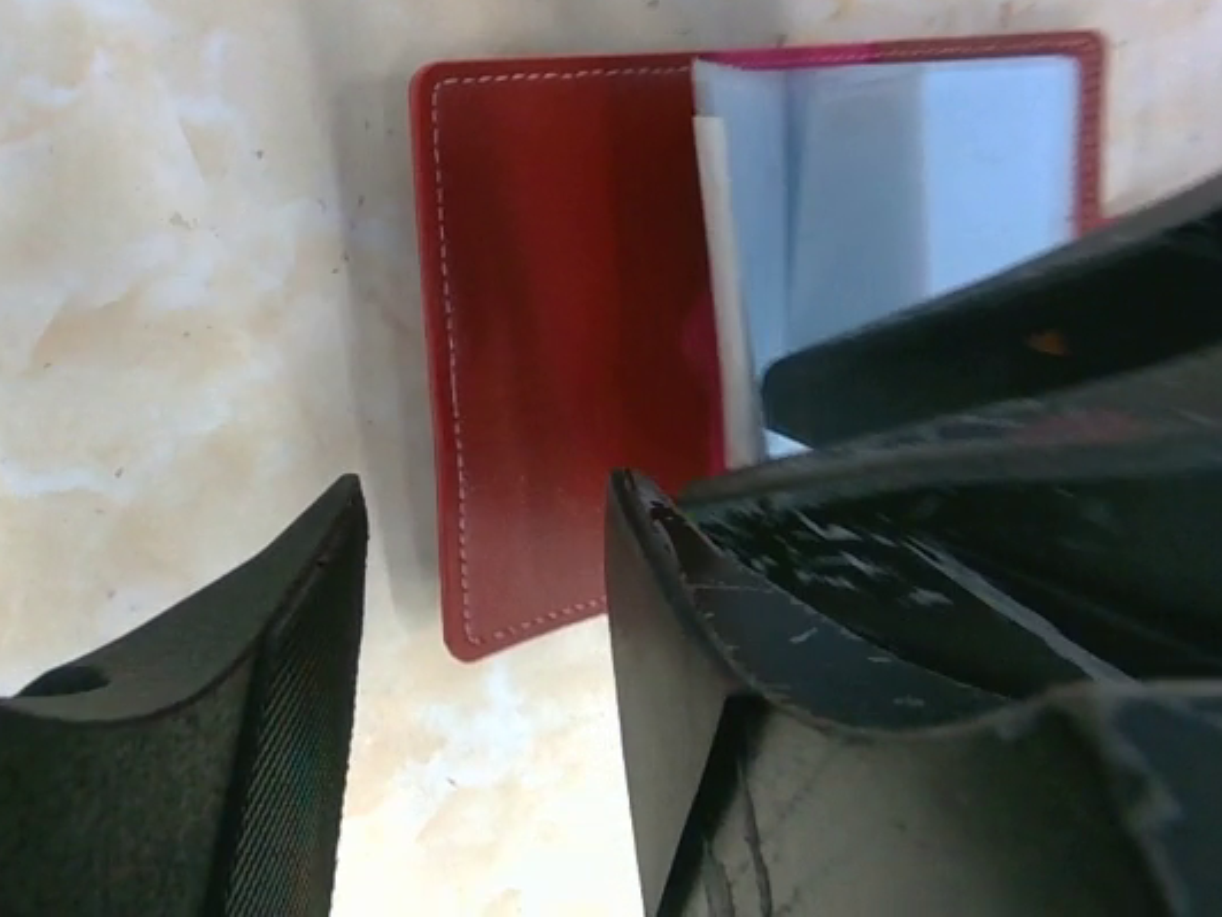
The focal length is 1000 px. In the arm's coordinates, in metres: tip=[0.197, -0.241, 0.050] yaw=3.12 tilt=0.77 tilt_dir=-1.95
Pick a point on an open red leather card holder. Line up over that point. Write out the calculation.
Open red leather card holder: pixel (568, 341)
Spot straight below the gripper: (427, 441)
Gap right in the picture ≈ 0.027 m
Gap up in the picture ≈ 0.018 m
Picture right, in the arm's axes = (cos(yaw), sin(yaw)) = (cos(3.12), sin(3.12)) = (-1.000, 0.022)
Picture up, in the arm's axes = (-sin(yaw), cos(yaw)) = (-0.022, -1.000)
Move = gap right × picture right + gap up × picture up = 0.027 × (-1.000, 0.022) + 0.018 × (-0.022, -1.000) = (-0.027, -0.017) m
New position = tip + move = (0.197, -0.241) + (-0.027, -0.017) = (0.170, -0.258) m
Distance to move = √((-0.027)² + (-0.017)²) = 0.032 m
Lined up already (within 0.02 m)? 0.032 ≥ 0.02, so no
